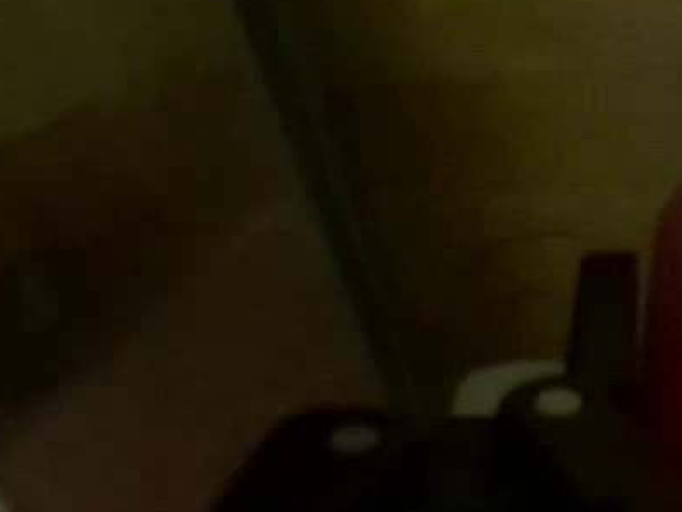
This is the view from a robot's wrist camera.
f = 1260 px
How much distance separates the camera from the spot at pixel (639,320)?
approximately 0.140 m
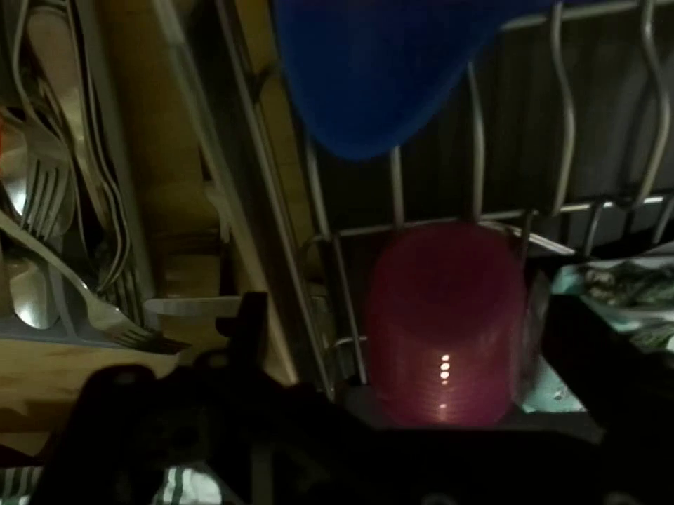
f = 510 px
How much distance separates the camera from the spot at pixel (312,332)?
approximately 0.261 m
